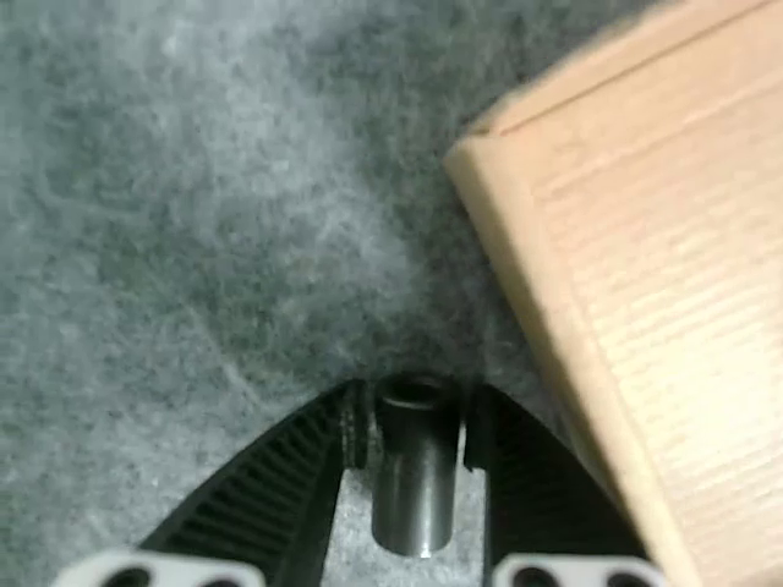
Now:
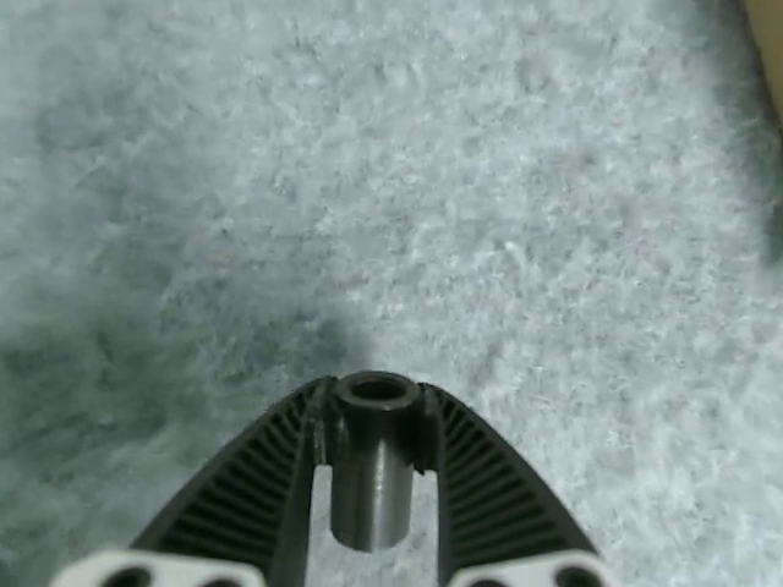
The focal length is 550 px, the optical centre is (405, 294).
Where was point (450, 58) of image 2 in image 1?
[140, 481]
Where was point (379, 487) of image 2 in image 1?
moved
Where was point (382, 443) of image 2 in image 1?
moved
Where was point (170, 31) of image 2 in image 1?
out of view
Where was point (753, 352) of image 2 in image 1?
out of view
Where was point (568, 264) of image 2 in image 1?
out of view
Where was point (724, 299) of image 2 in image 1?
out of view
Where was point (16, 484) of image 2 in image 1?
out of view
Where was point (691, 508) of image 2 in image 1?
out of view
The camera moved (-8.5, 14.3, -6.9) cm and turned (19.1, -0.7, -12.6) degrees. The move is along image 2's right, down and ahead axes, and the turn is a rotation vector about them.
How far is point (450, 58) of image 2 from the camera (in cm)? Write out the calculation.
Match in image 1: (140, 481)
Lens distortion: small
With the camera's turn undone = (140, 481) rotated by (-19.1, 0.7, 12.6) degrees = (41, 638)
Parallax in y = 638 − 58 = 580 px
Pixels from centre = 638 − 294 = 344 px
Depth = (focal length × move down − pixels from centre × move ahead) / parallax = (550 × 14.3 − 344 × (-6.9)) / 580 = (7865 − (-2373.6)) / 580 = 10238.6 / 580 = 17.7 cm
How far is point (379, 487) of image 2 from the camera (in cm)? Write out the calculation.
Match in image 1: it moved, so can't triangulate
Estimated depth ≈ 11.8 cm
